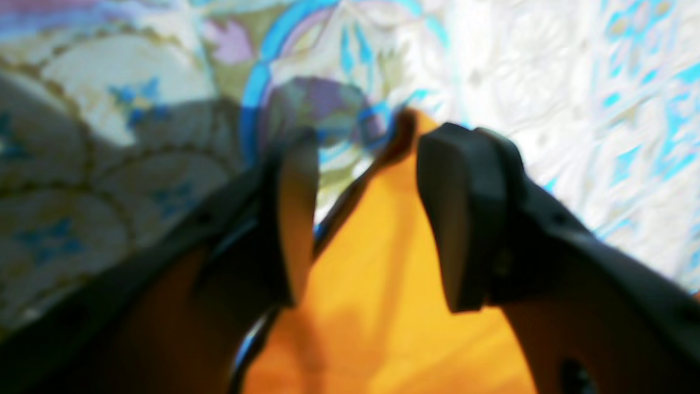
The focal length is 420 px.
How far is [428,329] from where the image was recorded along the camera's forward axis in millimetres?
186

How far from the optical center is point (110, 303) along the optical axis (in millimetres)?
65

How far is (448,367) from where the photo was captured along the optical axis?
203 millimetres

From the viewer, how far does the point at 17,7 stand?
9.3 cm

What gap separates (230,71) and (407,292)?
0.348ft

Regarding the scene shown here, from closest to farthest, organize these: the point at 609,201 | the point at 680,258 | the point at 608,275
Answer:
the point at 608,275 < the point at 609,201 < the point at 680,258

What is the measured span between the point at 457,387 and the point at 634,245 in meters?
0.17

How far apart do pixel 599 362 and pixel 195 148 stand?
0.11m

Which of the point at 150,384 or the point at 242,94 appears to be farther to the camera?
the point at 242,94

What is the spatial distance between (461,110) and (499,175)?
82 millimetres

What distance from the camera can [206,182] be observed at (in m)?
0.12

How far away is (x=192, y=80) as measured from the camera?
113 mm

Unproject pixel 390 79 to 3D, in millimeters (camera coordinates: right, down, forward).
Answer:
(14, -39, 140)

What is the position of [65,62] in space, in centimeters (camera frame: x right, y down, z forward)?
(-6.3, -3.0, 10.0)

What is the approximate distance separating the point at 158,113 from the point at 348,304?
91 millimetres

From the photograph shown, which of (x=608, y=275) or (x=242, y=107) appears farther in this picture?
(x=242, y=107)

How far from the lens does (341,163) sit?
0.14 m

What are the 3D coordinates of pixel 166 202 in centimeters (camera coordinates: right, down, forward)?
(-4.9, 0.1, 12.1)

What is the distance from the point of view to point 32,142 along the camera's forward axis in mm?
104

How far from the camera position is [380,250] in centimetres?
15.8

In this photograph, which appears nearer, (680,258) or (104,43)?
(104,43)

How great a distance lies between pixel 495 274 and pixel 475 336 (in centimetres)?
13.3

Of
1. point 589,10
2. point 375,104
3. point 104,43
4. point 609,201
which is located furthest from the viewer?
point 609,201
